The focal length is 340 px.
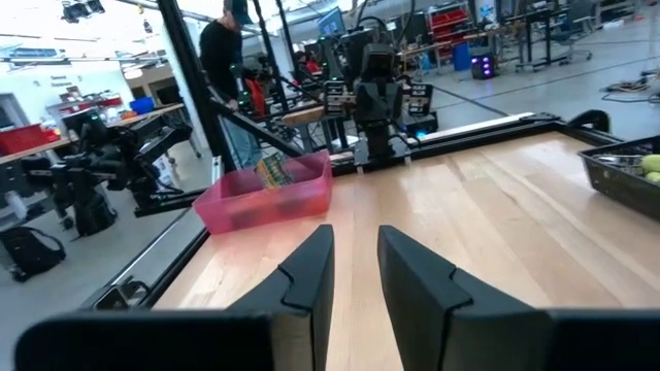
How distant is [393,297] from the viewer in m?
0.091

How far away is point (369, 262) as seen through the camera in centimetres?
42.5

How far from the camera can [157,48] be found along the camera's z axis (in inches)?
201.91

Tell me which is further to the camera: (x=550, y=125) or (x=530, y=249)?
(x=550, y=125)

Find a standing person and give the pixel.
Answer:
(222, 52)

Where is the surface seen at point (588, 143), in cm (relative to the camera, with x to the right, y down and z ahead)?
(46.3, -7.1, 59.2)

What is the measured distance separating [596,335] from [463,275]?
1.47 inches

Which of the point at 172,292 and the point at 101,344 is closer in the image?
the point at 101,344

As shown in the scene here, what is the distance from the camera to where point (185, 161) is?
521.9 cm

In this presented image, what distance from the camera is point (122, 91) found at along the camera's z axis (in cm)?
487.9

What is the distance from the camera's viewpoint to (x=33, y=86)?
4035 mm

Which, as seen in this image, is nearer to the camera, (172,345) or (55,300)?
(172,345)

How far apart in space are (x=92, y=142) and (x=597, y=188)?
0.894m

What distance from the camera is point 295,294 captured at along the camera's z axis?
6.2 centimetres

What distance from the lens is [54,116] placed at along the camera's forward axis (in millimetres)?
4203

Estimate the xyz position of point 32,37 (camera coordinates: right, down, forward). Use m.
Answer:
(-3.587, -1.766, 4.024)

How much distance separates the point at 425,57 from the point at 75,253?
5.769 metres

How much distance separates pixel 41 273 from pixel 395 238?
3.872 metres
